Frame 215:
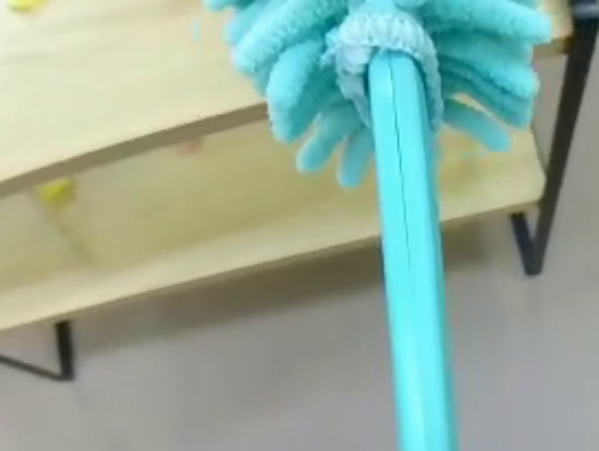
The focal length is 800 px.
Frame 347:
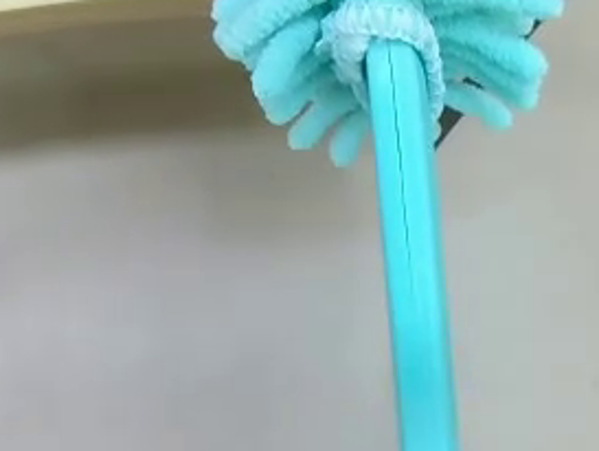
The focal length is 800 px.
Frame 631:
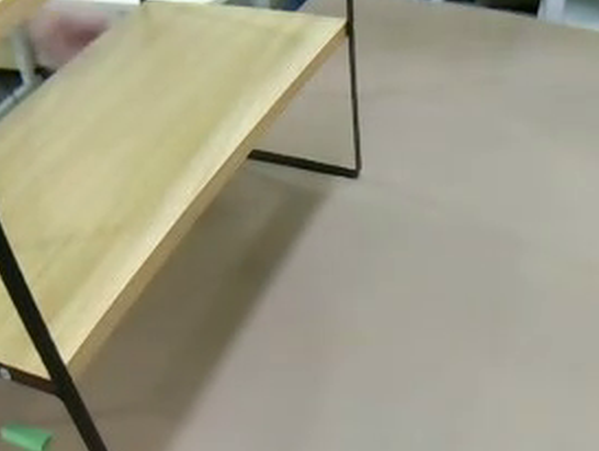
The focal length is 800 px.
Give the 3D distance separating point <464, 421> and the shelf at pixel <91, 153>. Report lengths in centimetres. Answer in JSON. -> {"answer_cm": 31.6}
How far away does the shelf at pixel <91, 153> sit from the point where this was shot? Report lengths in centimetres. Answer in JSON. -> {"answer_cm": 53.0}
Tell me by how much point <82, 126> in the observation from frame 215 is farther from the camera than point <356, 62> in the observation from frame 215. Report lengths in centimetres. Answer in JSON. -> {"answer_cm": 18.2}
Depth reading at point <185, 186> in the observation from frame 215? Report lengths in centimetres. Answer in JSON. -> {"answer_cm": 50.9}
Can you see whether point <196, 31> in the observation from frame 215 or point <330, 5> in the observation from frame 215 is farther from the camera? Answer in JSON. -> {"answer": "point <196, 31> in the observation from frame 215"}
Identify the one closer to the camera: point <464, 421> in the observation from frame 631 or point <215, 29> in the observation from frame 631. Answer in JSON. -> {"answer": "point <464, 421> in the observation from frame 631"}
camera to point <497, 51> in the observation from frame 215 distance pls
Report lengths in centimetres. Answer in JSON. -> {"answer_cm": 15.3}
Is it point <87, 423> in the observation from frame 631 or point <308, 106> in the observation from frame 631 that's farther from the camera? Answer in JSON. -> {"answer": "point <308, 106> in the observation from frame 631"}
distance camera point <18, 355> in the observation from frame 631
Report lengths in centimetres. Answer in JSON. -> {"answer_cm": 39.5}
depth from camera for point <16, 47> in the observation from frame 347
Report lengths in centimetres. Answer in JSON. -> {"answer_cm": 37.2}
